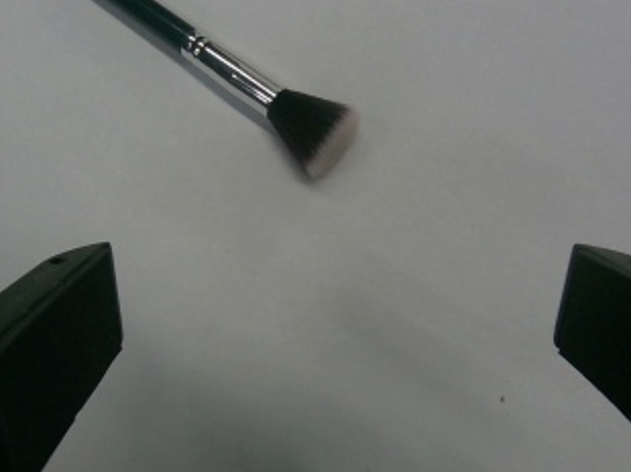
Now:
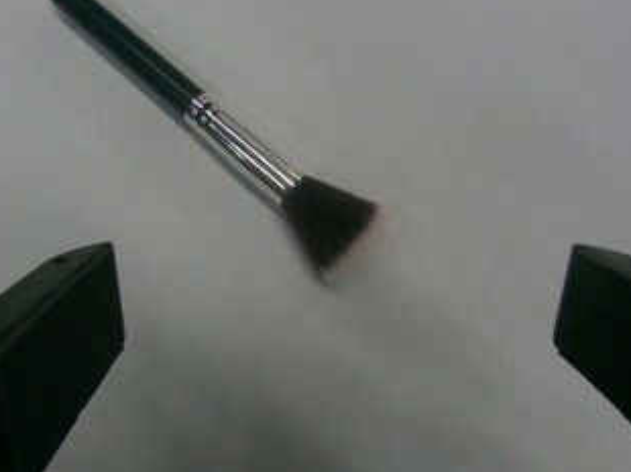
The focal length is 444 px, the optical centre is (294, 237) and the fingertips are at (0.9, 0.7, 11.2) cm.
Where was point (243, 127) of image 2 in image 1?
[233, 53]
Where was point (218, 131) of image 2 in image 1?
[212, 59]
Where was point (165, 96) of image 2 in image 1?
[163, 35]
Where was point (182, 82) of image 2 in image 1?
[177, 22]
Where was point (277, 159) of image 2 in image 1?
[264, 78]
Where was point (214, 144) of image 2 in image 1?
[208, 72]
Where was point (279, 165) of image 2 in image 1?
[265, 84]
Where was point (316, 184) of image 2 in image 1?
[293, 94]
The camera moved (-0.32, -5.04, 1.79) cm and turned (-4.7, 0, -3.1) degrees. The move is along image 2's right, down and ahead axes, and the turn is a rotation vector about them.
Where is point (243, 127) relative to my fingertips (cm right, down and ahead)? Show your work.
Match in image 1: (233, 53)
Lens distortion: small
Without the rotation = (233, 53) rotated by (4.7, 0, 3.1) degrees = (242, 6)
Shift in y = 6 - 127 = -121 px
Pixels from centre = 6 - 237 = -231 px
Depth = (focal length × move down - pixels from centre × move ahead) / shift = (444 × (-5.04) - (-231) × 1.79) / (-121) = (-2237.76 - (-413.49)) / (-121) = -1824.27 / (-121) = 15.1 cm
Right of the camera = (x - centre x) × depth / focal length = (243 - 294) × 15.1 / 444 = -1.7 cm
Down from the camera = (y - centre y) × depth / focal length = (127 - 237) × 15.1 / 444 = -3.7 cm
From the fingertips = (right, down, depth) - fingertips = (-1.7, -3.7, 15.1) - (0.9, 0.7, 11.2) = (-2.6, -4.4, 3.9) cm
Between the fingers? no
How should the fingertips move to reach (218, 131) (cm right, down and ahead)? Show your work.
Match in image 1: (212, 59)
Lens distortion: small
Without the rotation = (212, 59) rotated by (4.7, 0, 3.1) degrees = (220, 11)
Shift in y = 11 - 131 = -120 px
Pixels from centre = 11 - 237 = -226 px
Depth = (focal length × move down - pixels from centre × move ahead) / shift = (444 × (-5.04) - (-226) × 1.79) / (-120) = (-2237.76 - (-404.54)) / (-120) = -1833.22 / (-120) = 15.3 cm
Right of the camera = (x - centre x) × depth / focal length = (218 - 294) × 15.3 / 444 = -2.6 cm
Down from the camera = (y - centre y) × depth / focal length = (131 - 237) × 15.3 / 444 = -3.7 cm
From the fingertips = (right, down, depth) - fingertips = (-2.6, -3.7, 15.3) - (0.9, 0.7, 11.2) = (-3.5, -4.4, 4.1) cm
Between the fingers? no
